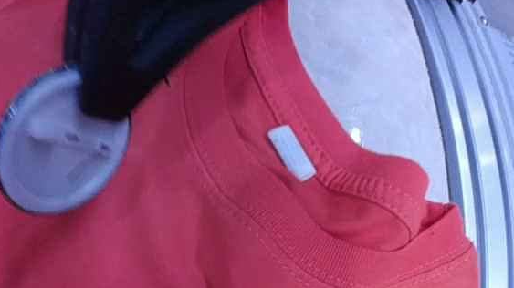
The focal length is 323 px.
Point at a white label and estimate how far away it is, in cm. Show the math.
Location: (291, 153)
Edge pixels: (276, 128), (307, 179)
Span in pixels = sqrt((307 - 276)**2 + (179 - 128)**2) = 60 px
Real span ~ 2.7 cm
Distance = focal length * real span / span in pixels = 323 * 2.7 / 60 = 14.5 cm
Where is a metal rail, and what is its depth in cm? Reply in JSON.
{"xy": [475, 129], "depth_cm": 16.5}
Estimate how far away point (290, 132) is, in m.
0.144
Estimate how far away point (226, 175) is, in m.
0.135
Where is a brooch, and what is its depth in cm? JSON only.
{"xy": [46, 157], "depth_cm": 7.3}
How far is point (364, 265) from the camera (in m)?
0.123
